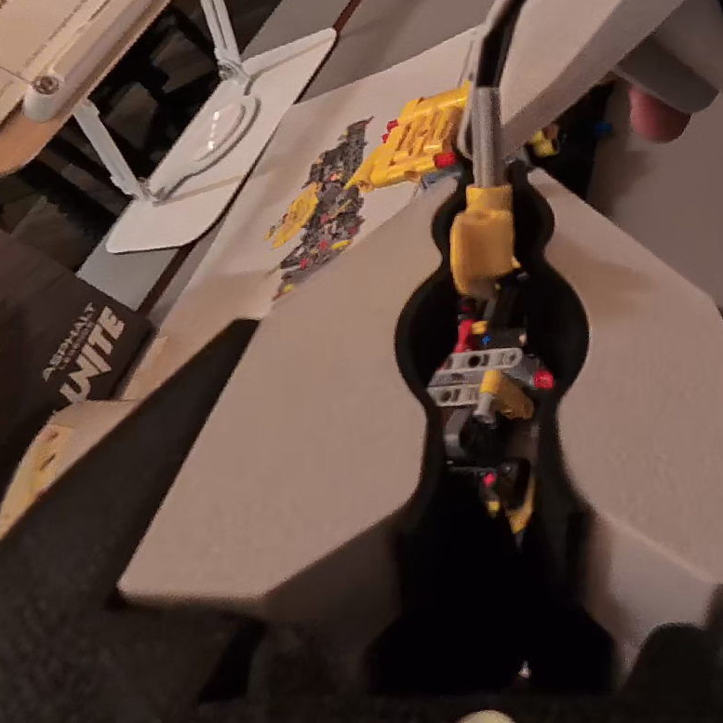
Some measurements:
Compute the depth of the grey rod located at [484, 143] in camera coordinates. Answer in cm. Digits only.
11.1
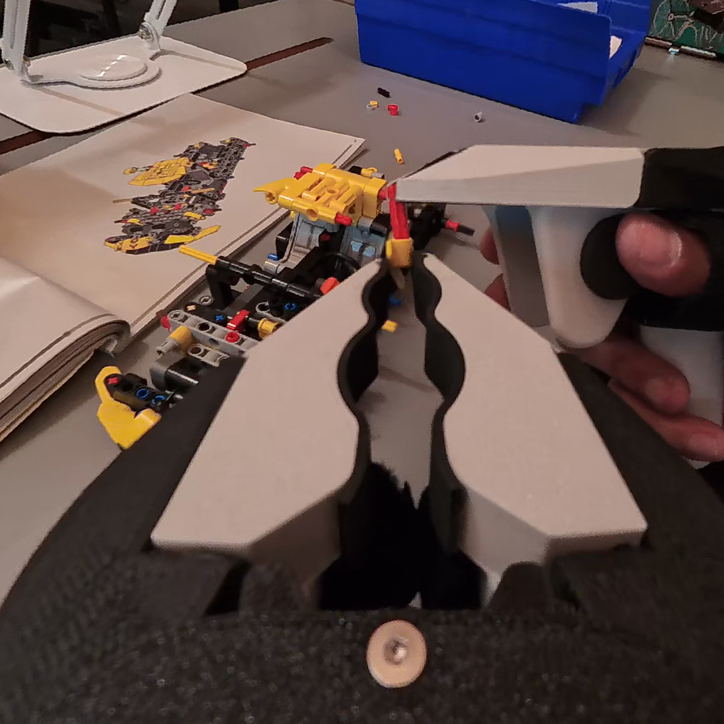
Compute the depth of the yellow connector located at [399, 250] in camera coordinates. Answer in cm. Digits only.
13.7
